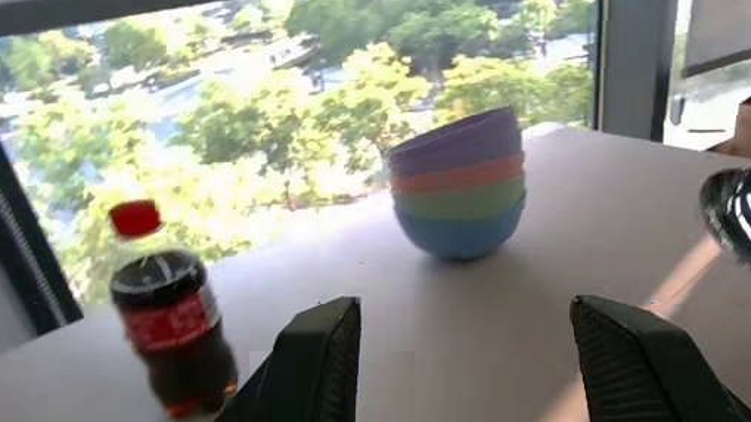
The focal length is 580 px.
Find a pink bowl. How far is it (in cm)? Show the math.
Pixel: (500, 168)
Endpoints: (393, 188), (523, 164)
Apparent size = sqrt((523 - 393)**2 + (188 - 164)**2) = 132 px
Actual size ~ 10.5 cm
Depth = focal length * actual size / apparent size = 580 * 10.5 / 132 = 46.1 cm
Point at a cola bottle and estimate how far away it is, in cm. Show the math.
Pixel: (160, 288)
Endpoints: (131, 202), (201, 410)
Apparent size = sqrt((201 - 131)**2 + (410 - 202)**2) = 219 px
Actual size ~ 12.8 cm
Depth = focal length * actual size / apparent size = 580 * 12.8 / 219 = 33.9 cm
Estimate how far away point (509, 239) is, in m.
0.48
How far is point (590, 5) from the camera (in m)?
1.41
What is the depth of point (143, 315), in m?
0.31
